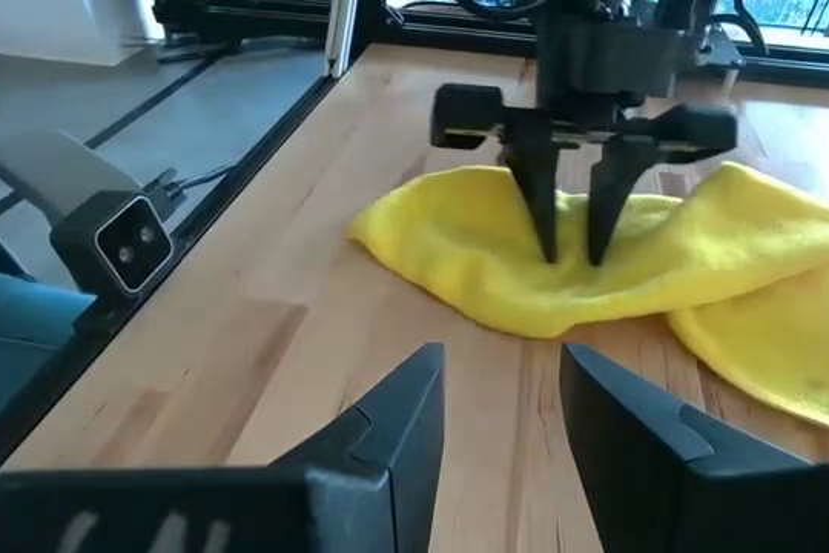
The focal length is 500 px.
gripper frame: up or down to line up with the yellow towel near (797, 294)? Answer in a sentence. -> Move down.
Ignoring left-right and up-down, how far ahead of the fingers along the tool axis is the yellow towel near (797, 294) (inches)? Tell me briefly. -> 6.4 in along the approach axis.
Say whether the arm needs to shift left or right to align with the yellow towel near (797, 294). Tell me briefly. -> Right.
